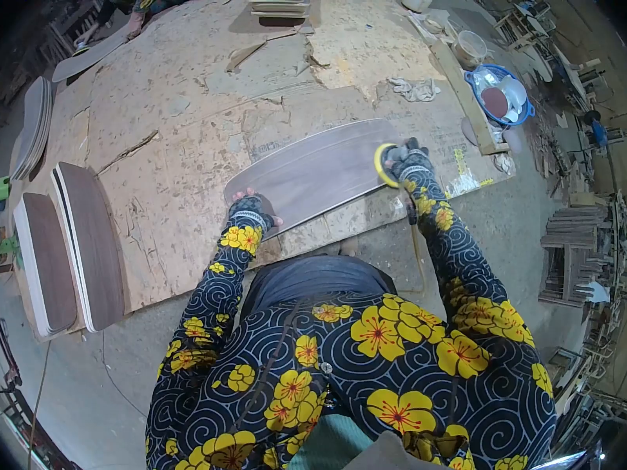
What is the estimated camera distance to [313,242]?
0.622 m

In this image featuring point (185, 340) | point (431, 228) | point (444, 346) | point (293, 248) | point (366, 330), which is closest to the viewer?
point (444, 346)

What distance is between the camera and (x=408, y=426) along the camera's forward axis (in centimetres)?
13.8

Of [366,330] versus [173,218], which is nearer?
[366,330]

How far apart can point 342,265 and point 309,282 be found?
0.079m

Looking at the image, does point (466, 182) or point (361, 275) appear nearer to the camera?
point (361, 275)

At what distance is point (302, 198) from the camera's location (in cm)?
54.9

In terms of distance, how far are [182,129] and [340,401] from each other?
718mm

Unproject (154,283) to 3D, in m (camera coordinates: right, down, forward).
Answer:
(-0.452, 0.132, 0.569)

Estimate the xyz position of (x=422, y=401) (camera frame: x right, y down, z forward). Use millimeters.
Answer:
(93, 142, 154)

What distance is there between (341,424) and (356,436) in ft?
0.057

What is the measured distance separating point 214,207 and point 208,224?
0.155 feet

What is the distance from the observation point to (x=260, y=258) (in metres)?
0.610

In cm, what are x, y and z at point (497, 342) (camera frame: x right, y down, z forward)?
(19.4, 11.0, 17.8)

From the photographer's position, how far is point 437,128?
2.188 ft

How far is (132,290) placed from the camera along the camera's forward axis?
22.01 inches

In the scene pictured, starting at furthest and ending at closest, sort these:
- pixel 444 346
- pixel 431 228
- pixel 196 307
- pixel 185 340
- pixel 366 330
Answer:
1. pixel 431 228
2. pixel 196 307
3. pixel 185 340
4. pixel 366 330
5. pixel 444 346

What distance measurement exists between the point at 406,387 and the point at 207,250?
1.885ft

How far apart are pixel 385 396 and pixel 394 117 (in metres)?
0.716

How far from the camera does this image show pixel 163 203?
569 mm

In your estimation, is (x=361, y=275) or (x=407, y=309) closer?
(x=407, y=309)

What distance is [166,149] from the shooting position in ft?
1.851

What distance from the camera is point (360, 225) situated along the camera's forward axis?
2.072 feet
